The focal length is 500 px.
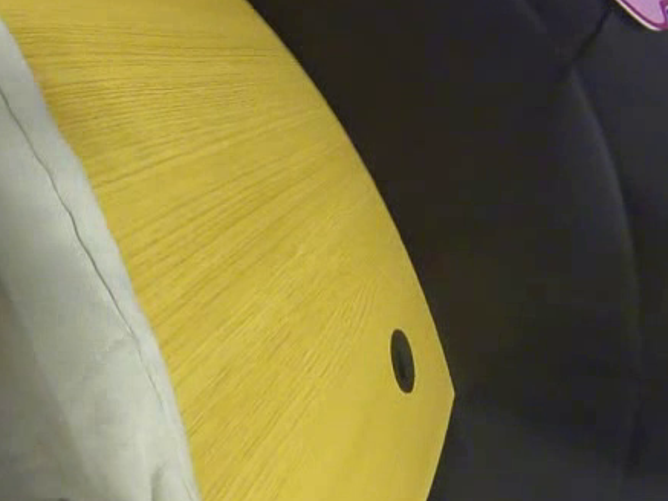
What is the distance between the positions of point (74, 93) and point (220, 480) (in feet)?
0.657

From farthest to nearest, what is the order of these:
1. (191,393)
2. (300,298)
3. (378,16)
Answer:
1. (378,16)
2. (300,298)
3. (191,393)

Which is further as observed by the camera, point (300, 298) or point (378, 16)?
point (378, 16)

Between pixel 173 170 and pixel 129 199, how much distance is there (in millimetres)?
43

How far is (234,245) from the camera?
24.7cm

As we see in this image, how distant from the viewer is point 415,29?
480mm

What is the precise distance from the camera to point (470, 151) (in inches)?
20.53

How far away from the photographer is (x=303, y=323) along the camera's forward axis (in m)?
0.284

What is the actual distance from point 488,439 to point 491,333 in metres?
0.150

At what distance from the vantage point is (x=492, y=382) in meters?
0.602

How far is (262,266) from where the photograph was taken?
264 millimetres

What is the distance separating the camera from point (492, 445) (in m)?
0.581

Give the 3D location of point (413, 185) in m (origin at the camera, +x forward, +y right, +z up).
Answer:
(0.557, 0.095, 0.084)

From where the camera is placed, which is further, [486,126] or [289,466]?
[486,126]

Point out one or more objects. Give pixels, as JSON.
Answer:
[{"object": "black booth wall", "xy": [596, 400]}]

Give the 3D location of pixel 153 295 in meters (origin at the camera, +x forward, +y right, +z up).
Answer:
(0.179, -0.069, -0.019)

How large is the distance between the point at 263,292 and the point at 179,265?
0.064 m

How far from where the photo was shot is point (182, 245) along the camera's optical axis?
209mm
